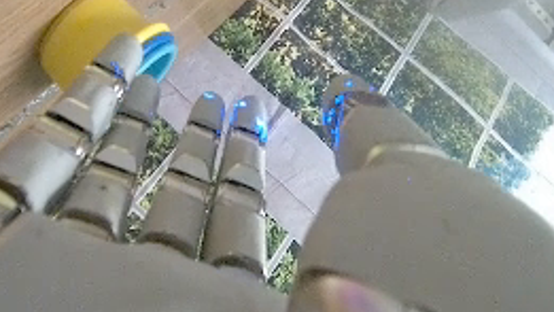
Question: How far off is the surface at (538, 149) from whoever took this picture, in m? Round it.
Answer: Roughly 0.93 meters.

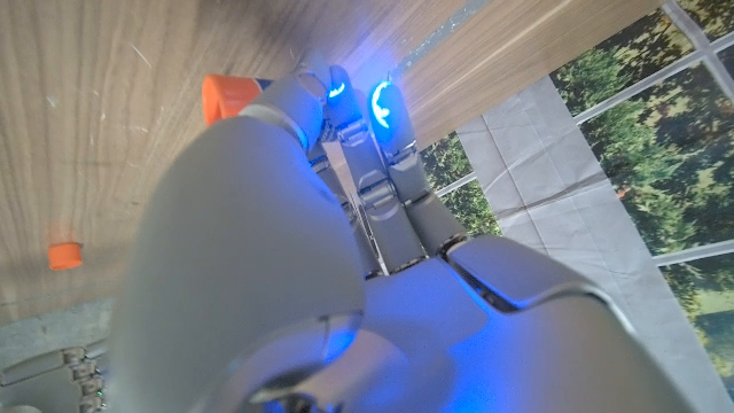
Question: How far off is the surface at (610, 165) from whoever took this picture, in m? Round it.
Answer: Roughly 0.35 meters.

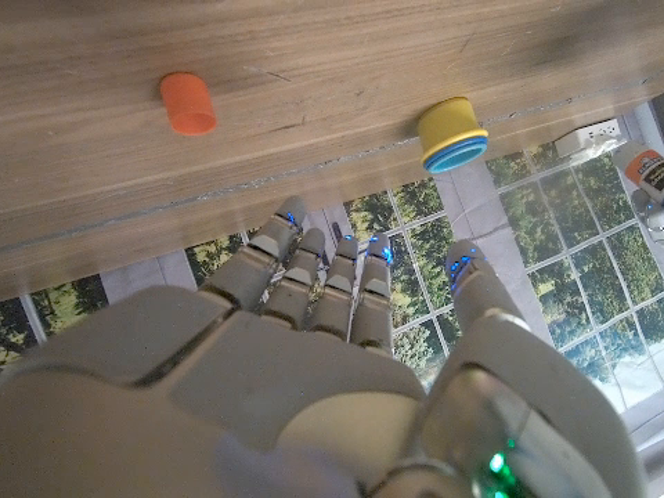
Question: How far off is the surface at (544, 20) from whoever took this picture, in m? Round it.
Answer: Roughly 0.25 meters.

